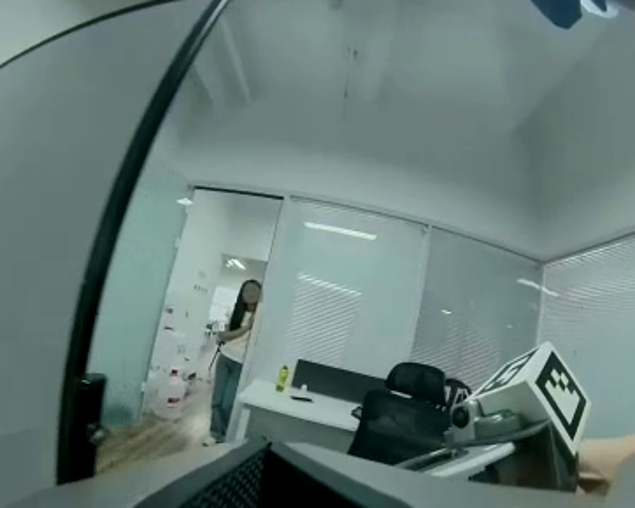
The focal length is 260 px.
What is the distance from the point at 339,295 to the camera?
217.3cm

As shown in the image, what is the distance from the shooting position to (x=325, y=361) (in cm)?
200.2

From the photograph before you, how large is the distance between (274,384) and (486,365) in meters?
1.86

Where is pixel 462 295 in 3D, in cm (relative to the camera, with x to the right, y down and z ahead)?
(126.9, 31.4, 222.9)

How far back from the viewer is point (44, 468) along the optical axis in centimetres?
17.3

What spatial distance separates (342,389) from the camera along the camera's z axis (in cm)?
191.3

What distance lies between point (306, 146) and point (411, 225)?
1212mm

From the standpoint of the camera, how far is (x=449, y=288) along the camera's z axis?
2240 mm

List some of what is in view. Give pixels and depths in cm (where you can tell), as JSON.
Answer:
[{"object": "whiteboard", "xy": [0, 256]}, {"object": "person", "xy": [234, 344], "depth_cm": 208.1}, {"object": "black office chair", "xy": [407, 403], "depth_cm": 128.0}]

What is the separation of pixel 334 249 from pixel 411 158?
3.944ft

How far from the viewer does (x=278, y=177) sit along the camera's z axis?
2.46 meters

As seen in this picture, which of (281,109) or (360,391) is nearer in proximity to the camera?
(360,391)

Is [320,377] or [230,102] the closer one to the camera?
[320,377]

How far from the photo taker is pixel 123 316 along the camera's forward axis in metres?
1.73

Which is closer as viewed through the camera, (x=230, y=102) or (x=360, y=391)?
(x=360, y=391)

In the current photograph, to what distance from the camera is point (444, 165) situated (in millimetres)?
2568

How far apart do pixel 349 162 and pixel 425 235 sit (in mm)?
948

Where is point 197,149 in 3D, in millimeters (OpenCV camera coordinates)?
(-1170, -1111, 2519)
